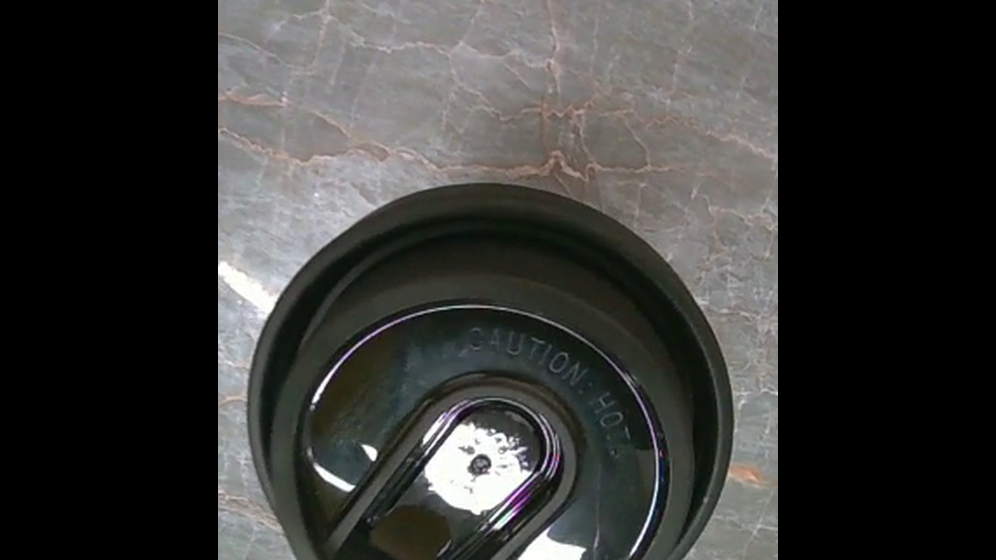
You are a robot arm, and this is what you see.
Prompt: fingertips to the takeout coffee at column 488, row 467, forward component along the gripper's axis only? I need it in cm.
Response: The forward distance from the fingertips along the gripper's axis to the takeout coffee at column 488, row 467 is 2.1cm.

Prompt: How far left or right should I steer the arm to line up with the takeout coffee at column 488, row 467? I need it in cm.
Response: Measured left/right from the fingertips, the takeout coffee at column 488, row 467 sits 0.4cm left.

